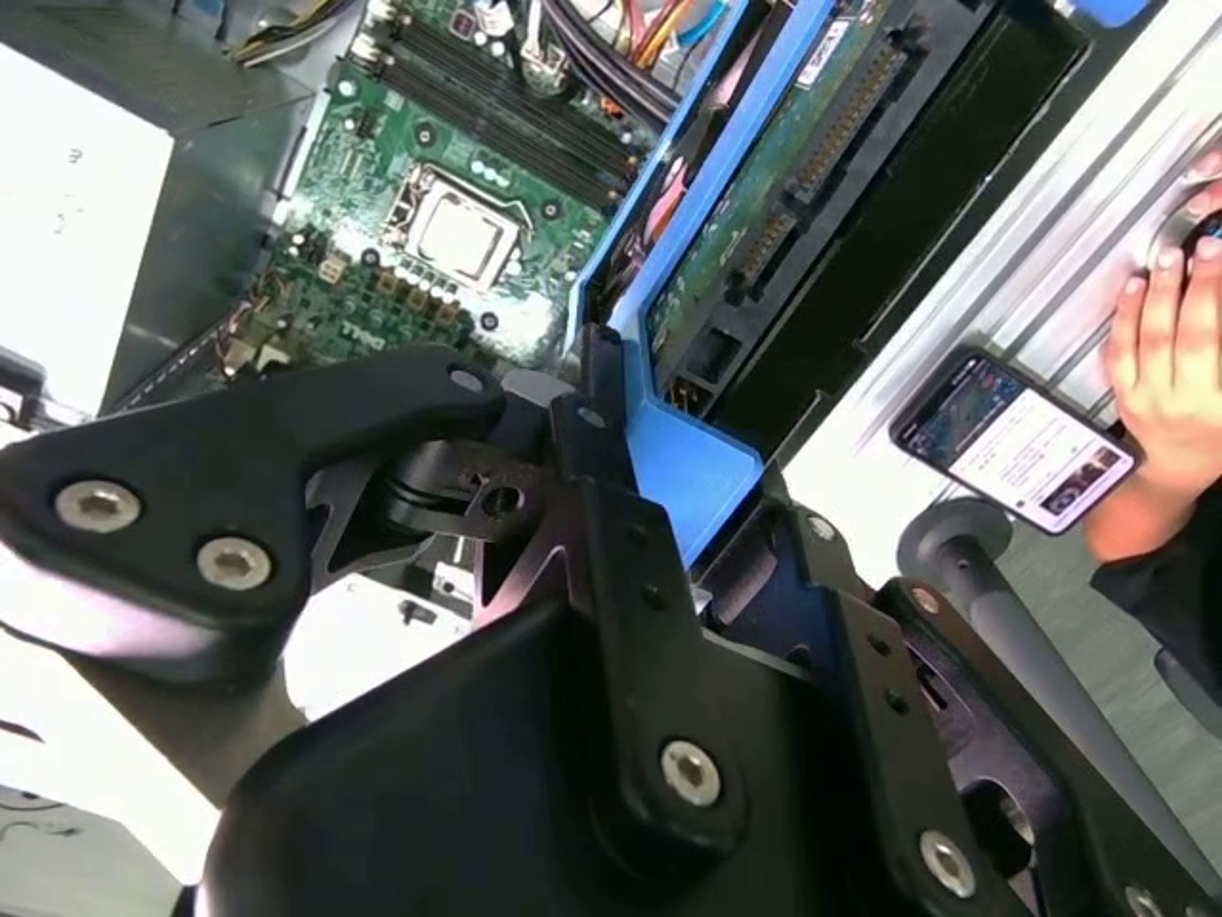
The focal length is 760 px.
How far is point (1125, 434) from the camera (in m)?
0.50
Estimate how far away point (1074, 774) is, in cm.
9.4
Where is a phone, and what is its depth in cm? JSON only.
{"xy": [982, 425], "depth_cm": 48.3}
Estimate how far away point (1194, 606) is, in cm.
60.1
